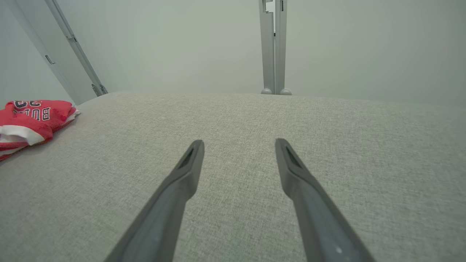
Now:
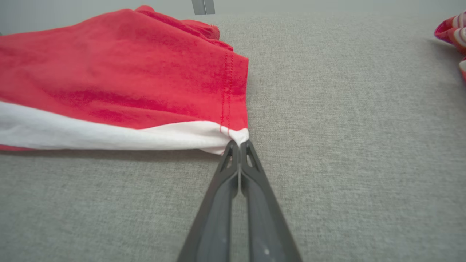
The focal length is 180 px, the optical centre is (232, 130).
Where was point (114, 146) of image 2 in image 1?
out of view
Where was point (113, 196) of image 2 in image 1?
out of view
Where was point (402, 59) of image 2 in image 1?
out of view
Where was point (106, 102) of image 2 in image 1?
out of view
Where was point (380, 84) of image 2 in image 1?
out of view
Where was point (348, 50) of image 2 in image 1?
out of view
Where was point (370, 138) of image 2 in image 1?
out of view
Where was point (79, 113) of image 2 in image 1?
out of view
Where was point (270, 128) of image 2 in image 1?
out of view
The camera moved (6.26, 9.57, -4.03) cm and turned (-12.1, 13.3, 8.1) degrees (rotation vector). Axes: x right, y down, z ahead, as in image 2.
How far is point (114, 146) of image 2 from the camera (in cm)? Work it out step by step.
Same point in image 1: out of view, so can't triangulate
Estimated depth ≈ 12.8 cm
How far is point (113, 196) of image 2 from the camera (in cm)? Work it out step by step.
Same point in image 1: out of view, so can't triangulate
Estimated depth ≈ 11.6 cm
